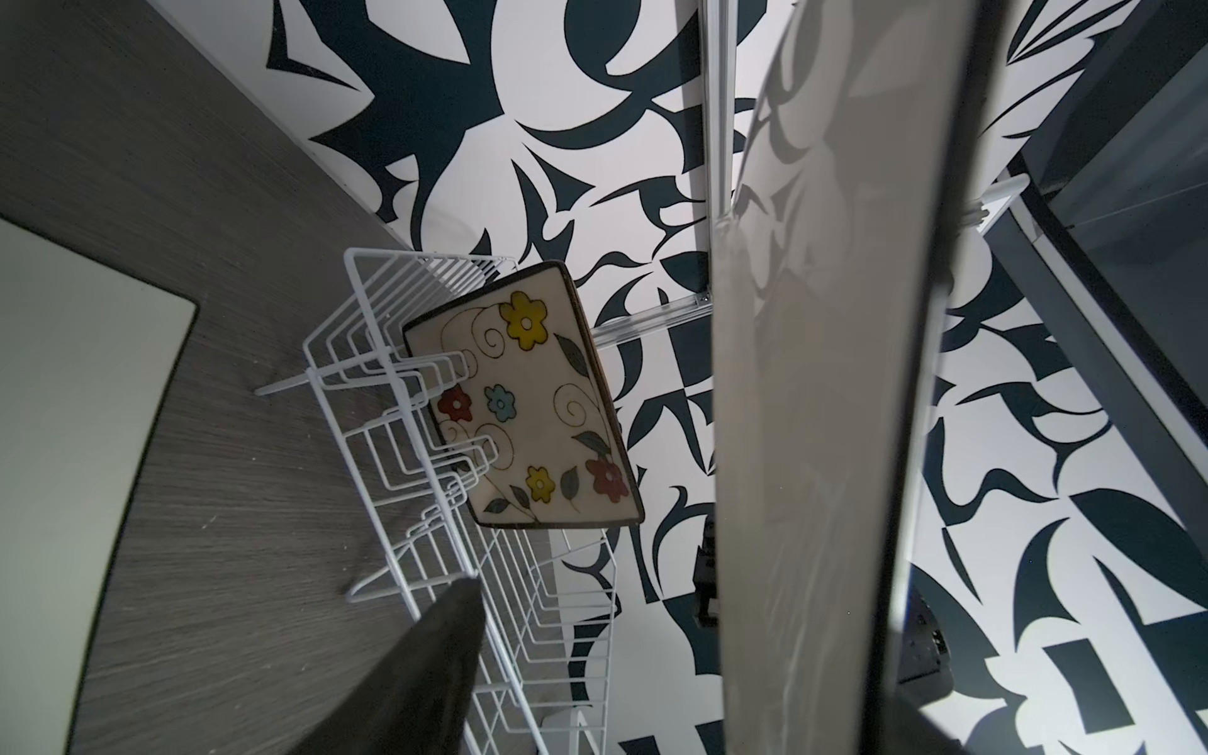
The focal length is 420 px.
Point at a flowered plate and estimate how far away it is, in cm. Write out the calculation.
Pixel: (530, 397)
Opposite edges: (481, 289), (563, 528)
Size in pixels = sqrt((563 - 481)^2 + (528 - 289)^2) = 253 px
Physical size: about 21.4 cm
Depth = focal length * physical size / size in pixels = 420 * 21.4 / 253 = 35.5 cm
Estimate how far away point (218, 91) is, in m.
0.314
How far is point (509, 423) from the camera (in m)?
0.394
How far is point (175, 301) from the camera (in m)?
0.225
